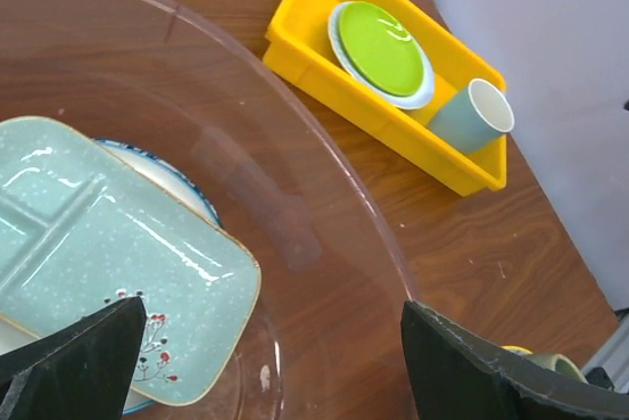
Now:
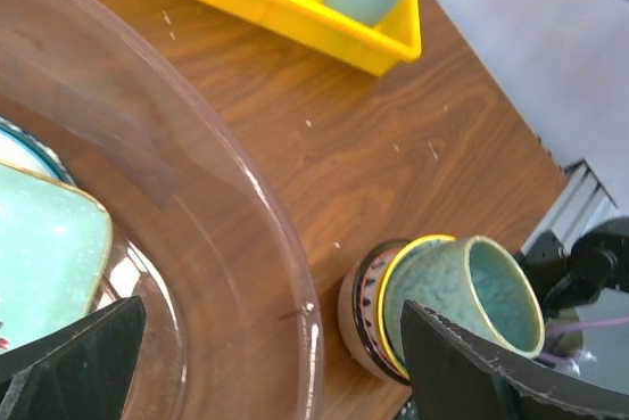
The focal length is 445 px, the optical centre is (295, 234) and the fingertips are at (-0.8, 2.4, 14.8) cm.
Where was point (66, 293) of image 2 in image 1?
[218, 327]
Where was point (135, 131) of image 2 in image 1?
[292, 203]
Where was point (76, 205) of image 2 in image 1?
[236, 257]
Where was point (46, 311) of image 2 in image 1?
[199, 339]
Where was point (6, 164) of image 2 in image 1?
[197, 213]
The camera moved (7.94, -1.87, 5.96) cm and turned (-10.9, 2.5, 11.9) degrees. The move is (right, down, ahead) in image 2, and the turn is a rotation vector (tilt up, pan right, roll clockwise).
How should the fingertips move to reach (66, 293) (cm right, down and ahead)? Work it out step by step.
In image 1: (218, 327)
Lens distortion: small
Corrected for the turn = (218, 327) rotated by (10.9, -2.5, -11.9) degrees = (212, 258)
Disparity in x = 212 − 66 = 146 px
Pixels from centre = 212 − 295 = -83 px
Depth = (focal length × move right − pixels from centre × move ahead) / disparity = (445 × 7.94 − (-83) × 5.96) / 146 = (3533.3 − (-494.68)) / 146 = 4027.98 / 146 = 27.6 cm
Right of the camera ≈ -14.4 cm
Down from the camera ≈ 3.6 cm
From the fingertips = (right, down, depth) − fingertips = (-14.4, 3.6, 27.6) − (-0.8, 2.4, 14.8) = (-13.6, 1.2, 12.8) cm
Is that point where the fingertips would close? no
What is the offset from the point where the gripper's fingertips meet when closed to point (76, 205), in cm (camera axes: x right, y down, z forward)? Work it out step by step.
In image 1: (236, 257)
Lens distortion: small
Corrected for the turn = (236, 257) rotated by (10.9, -2.5, -11.9) degrees = (213, 186)
Disparity in x = 213 − 76 = 137 px
Pixels from centre = 213 − 295 = -82 px
Depth = (focal length × move right − pixels from centre × move ahead) / disparity = (445 × 7.94 − (-82) × 5.96) / 137 = (3533.3 − (-488.72)) / 137 = 4022.02 / 137 = 29.4 cm
Right of the camera = (x − centre x) × depth / focal length = (76 − 295) × 29.4 / 445 = -14.5 cm
Down from the camera = (y − centre y) × depth / focal length = (205 − 234) × 29.4 / 445 = -1.9 cm
From the fingertips = (right, down, depth) − fingertips = (-14.5, -1.9, 29.4) − (-0.8, 2.4, 14.8) = (-13.7, -4.3, 14.6) cm
Is that point where the fingertips would close? no
